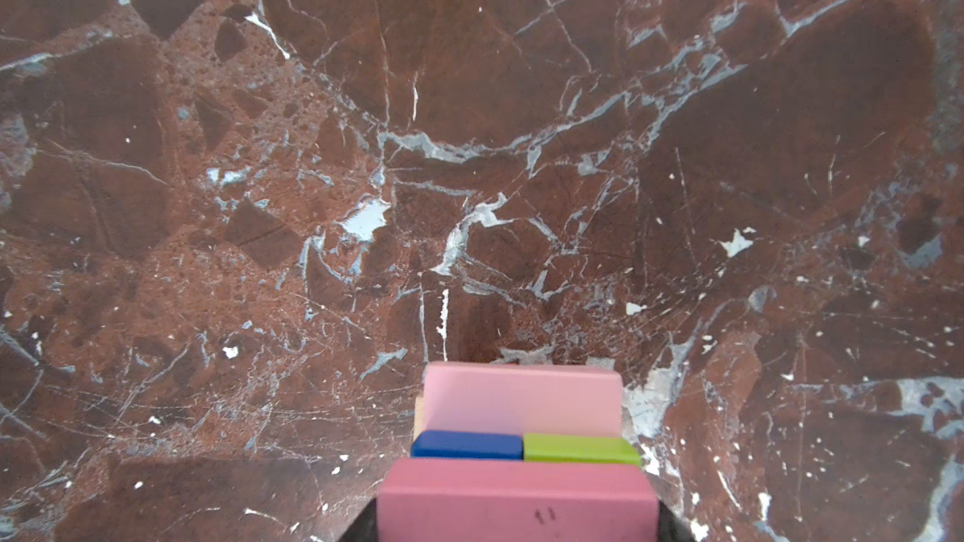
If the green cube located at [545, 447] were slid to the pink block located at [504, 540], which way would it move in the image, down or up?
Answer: down
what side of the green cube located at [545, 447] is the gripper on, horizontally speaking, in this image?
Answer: left
